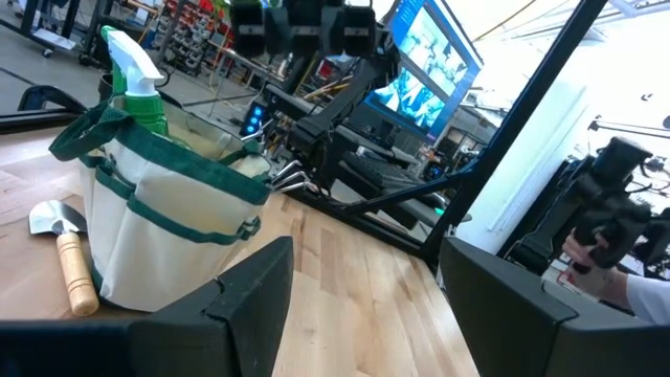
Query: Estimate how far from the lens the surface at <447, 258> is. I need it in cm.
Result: 10.2cm
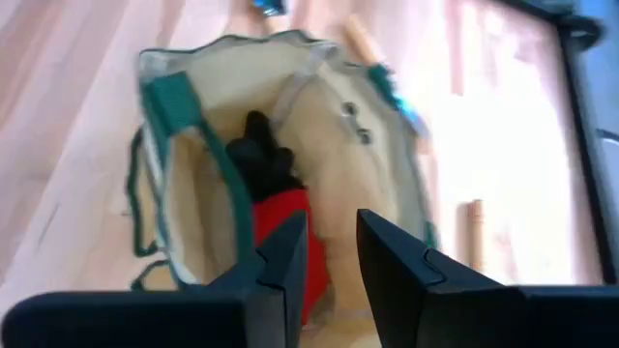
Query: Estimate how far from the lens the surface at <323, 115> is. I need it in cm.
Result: 20.8cm
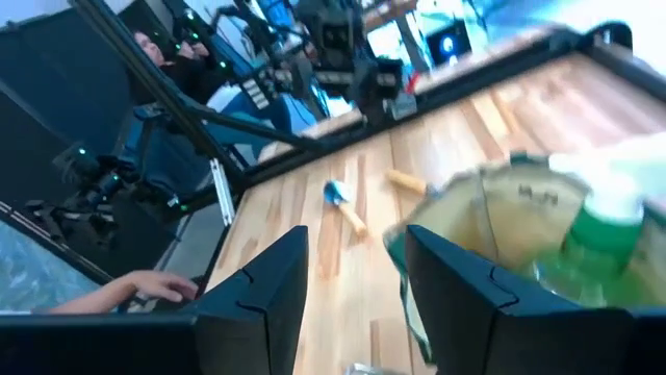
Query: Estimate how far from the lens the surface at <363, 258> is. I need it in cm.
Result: 47.8cm
